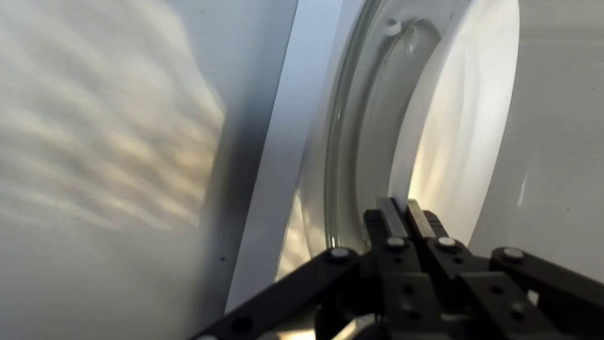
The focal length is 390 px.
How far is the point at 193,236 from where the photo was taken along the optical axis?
0.658ft

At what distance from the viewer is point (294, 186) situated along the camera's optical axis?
7.78 inches

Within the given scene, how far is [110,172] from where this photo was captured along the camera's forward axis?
0.16 m

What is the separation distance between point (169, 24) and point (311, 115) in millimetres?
75

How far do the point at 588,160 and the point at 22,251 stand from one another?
422 mm

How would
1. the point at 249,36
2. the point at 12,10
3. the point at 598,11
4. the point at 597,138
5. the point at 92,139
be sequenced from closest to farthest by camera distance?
the point at 12,10, the point at 92,139, the point at 249,36, the point at 598,11, the point at 597,138

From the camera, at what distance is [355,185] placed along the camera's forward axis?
0.753 feet

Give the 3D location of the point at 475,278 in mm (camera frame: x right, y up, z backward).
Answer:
(45, -28, -99)

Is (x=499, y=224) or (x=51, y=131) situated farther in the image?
(x=499, y=224)

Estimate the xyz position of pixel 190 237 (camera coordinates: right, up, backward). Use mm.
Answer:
(-56, -34, -199)

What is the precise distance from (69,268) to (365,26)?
17.8 centimetres

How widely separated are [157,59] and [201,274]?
11.1cm

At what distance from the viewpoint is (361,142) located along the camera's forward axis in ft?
0.74

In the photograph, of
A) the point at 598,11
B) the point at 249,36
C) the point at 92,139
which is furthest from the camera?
the point at 598,11

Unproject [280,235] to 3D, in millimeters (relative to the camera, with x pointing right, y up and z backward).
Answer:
(-11, -33, -198)

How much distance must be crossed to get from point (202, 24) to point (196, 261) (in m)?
0.12

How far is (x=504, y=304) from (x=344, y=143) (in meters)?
0.14

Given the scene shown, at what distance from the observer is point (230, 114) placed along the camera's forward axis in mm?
205

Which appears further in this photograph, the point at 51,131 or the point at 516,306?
the point at 51,131

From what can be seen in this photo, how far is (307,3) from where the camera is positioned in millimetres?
208

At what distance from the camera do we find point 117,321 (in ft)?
0.58

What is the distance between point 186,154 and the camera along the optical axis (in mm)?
188
